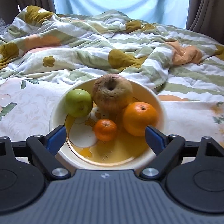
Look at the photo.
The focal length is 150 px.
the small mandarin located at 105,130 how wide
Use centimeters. approximately 3.7 cm
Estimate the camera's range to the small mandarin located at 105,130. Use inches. approximately 9.1 in
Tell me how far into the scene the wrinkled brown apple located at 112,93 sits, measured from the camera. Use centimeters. approximately 24.9 cm
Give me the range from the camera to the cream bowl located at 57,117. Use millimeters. approximately 261 mm
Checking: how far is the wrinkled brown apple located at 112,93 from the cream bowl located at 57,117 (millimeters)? approximately 106 mm
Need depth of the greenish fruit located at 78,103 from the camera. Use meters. approximately 0.258 m
